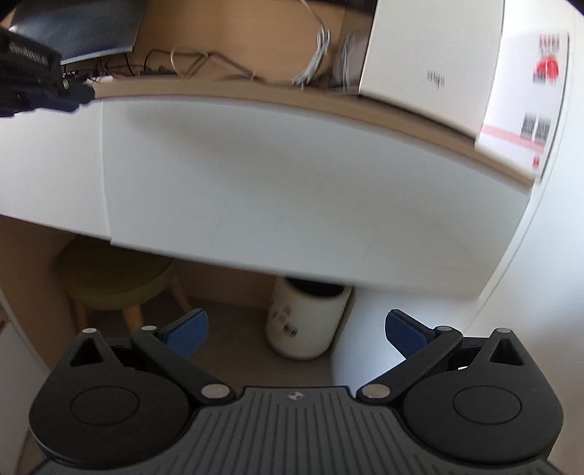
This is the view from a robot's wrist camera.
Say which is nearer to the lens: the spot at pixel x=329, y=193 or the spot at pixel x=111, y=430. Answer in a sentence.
Of the two, the spot at pixel x=329, y=193 and the spot at pixel x=111, y=430, the one nearest the camera is the spot at pixel x=111, y=430.

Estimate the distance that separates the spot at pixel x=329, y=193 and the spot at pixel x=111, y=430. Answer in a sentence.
The real-world distance between the spot at pixel x=329, y=193 and the spot at pixel x=111, y=430 is approximately 0.215 meters.

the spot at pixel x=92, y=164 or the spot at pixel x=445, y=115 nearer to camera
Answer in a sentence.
In the comparison between the spot at pixel x=92, y=164 and the spot at pixel x=445, y=115, the closer to the camera is the spot at pixel x=92, y=164.

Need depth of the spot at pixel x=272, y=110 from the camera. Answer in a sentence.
Seen from the camera, the spot at pixel x=272, y=110 lies at a depth of 0.181 meters.

